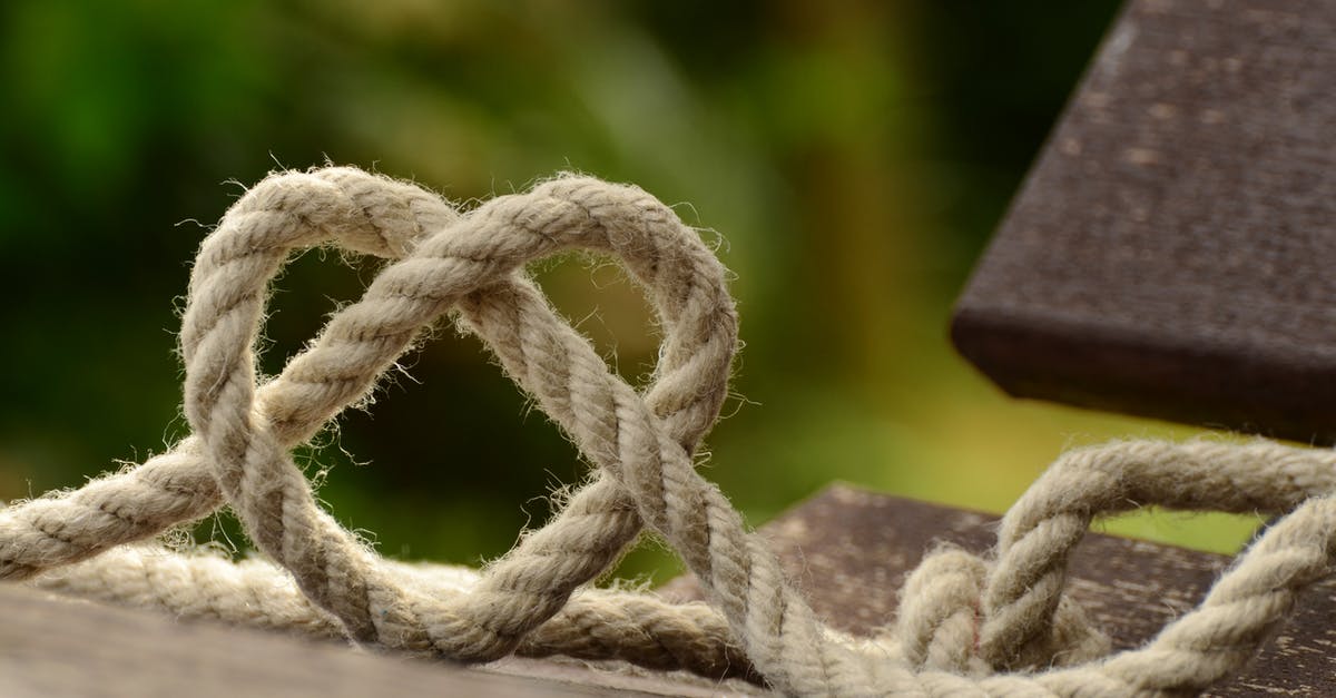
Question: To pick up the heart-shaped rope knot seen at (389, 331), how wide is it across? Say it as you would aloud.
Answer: Seventy-eight millimetres.

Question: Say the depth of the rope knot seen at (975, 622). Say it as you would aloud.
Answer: Three hundred sixty-one millimetres.

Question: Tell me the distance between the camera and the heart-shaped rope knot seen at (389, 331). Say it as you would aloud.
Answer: Three hundred twenty-five millimetres.

